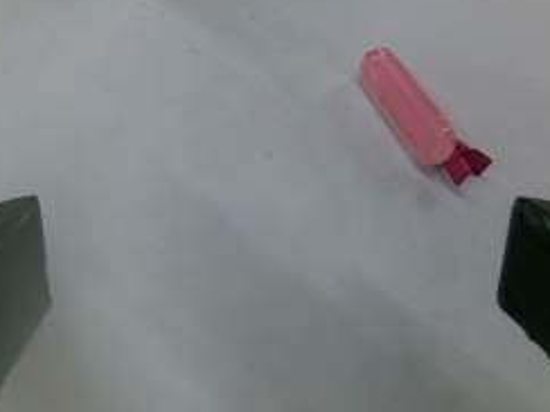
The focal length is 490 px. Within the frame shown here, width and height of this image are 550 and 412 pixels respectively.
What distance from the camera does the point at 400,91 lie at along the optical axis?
15.7 cm

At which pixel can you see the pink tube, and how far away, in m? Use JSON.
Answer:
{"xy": [409, 109], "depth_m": 0.155}

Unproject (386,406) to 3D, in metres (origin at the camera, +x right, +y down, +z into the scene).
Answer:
(0.028, 0.050, 0.129)

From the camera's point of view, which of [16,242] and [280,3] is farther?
[280,3]

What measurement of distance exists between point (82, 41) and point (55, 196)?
0.228 ft

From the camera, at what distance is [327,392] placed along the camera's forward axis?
0.427 feet

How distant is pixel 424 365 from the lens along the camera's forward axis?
0.132 metres

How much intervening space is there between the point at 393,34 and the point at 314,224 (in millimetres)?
81

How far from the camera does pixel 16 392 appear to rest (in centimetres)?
13.1

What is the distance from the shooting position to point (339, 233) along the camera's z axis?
0.488 ft

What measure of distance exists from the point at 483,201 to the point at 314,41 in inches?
3.21

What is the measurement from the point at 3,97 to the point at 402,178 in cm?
14.8

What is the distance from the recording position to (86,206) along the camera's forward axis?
0.508 feet

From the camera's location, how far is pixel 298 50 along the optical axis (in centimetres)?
18.0

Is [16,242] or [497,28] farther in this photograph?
[497,28]

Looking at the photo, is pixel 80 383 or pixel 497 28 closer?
pixel 80 383

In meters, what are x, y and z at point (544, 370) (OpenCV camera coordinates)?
(0.067, 0.041, 0.131)

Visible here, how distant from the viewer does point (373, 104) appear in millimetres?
168
